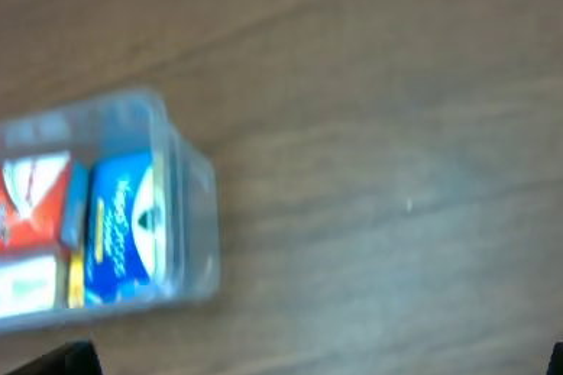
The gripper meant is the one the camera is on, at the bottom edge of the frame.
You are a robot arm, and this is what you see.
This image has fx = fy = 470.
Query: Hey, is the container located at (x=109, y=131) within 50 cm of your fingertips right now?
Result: Yes
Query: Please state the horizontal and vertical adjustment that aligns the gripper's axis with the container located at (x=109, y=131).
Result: Left: 14.3 cm, down: 2.1 cm
